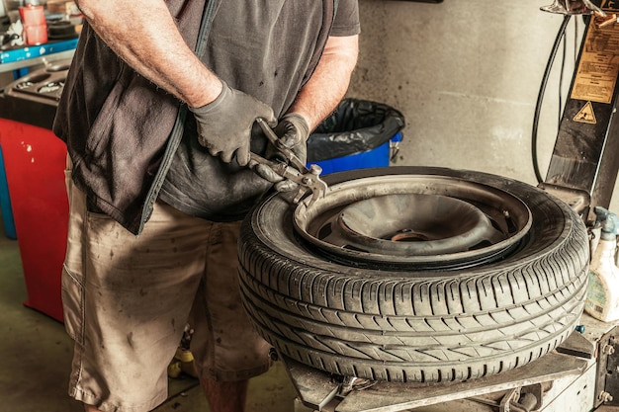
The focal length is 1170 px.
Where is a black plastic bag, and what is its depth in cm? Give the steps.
Pixel: (354, 129)
Edge pixels: (308, 147), (399, 112)
Span in the image = √((399 - 308)² + (147 - 112)²) = 97 px
Physical span ≈ 29.2 cm
Depth = focal length · physical span / span in the image = 1170 · 29.2 / 97 = 352.2 cm
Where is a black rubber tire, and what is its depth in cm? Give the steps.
Pixel: (413, 297)
Edge pixels: (244, 300), (585, 288)
Span in the image = √((585 - 244)² + (300 - 288)²) = 341 px
Physical span ≈ 60.6 cm
Depth = focal length · physical span / span in the image = 1170 · 60.6 / 341 = 207.9 cm
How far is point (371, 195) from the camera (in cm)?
248.1
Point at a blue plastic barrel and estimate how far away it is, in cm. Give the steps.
Pixel: (361, 158)
Edge pixels: (322, 170), (400, 140)
Span in the image = √((400 - 322)² + (170 - 140)²) = 84 px
Physical span ≈ 24.0 cm
Depth = focal length · physical span / span in the image = 1170 · 24.0 / 84 = 334.3 cm
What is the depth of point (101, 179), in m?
2.460
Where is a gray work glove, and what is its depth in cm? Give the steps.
Pixel: (230, 123)
Edge pixels: (209, 152), (252, 97)
Span in the image = √((252 - 209)² + (152 - 97)²) = 70 px
Physical span ≈ 14.1 cm
Depth = focal length · physical span / span in the image = 1170 · 14.1 / 70 = 235.7 cm
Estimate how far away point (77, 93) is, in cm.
248.3
